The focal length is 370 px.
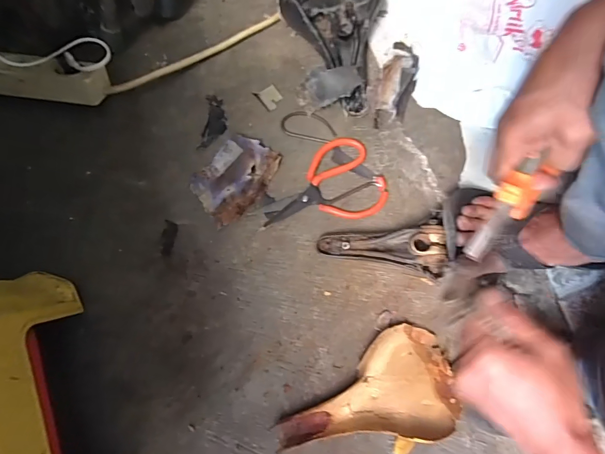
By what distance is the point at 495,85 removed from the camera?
567mm

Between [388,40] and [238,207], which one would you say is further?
[388,40]

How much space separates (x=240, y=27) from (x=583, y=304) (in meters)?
0.670

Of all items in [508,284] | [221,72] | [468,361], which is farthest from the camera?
[221,72]

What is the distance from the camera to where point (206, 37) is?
23.95 inches

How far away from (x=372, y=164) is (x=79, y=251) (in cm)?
44.2

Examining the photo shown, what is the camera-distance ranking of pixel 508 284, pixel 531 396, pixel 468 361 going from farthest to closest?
pixel 508 284, pixel 468 361, pixel 531 396

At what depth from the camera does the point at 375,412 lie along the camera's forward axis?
48.0cm

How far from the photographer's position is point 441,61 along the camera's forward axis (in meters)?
0.588

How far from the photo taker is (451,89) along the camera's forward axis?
0.583m

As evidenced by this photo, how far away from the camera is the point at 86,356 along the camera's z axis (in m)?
0.509

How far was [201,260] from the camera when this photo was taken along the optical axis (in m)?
0.533

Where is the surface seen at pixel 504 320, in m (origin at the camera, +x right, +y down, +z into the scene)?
(0.167, 0.077, 0.309)

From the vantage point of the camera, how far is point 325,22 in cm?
55.1

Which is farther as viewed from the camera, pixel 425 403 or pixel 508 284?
pixel 508 284

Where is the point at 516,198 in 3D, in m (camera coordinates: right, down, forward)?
(0.191, -0.025, 0.334)

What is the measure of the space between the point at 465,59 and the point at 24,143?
0.685m

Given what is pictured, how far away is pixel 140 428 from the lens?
0.484 metres

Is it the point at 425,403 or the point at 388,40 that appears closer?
the point at 425,403

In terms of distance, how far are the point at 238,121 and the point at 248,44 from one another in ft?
0.458

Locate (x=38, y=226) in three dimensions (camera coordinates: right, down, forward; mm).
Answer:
(-368, 0, 522)

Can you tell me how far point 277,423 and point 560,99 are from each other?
46.4 centimetres

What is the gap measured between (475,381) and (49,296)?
1.617 ft
